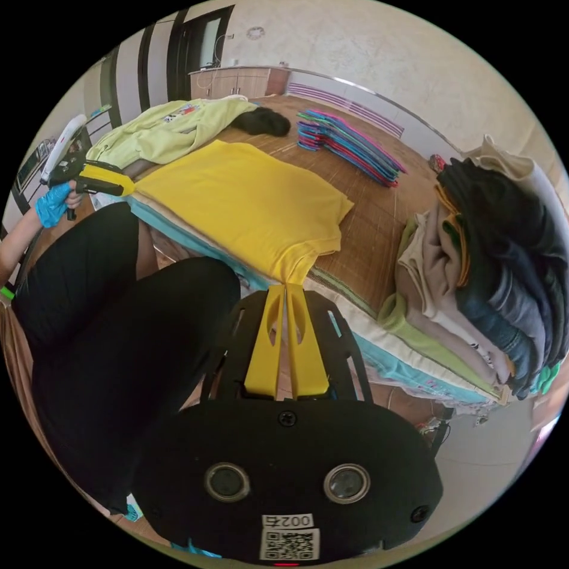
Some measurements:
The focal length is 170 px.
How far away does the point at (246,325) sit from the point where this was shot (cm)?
8.4cm.

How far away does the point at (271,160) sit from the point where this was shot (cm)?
37.0cm.

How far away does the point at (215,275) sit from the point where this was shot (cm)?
27.7cm.

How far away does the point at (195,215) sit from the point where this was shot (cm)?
26.7cm.

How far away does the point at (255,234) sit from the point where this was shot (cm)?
27.8cm.

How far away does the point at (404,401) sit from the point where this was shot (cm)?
83.7cm.

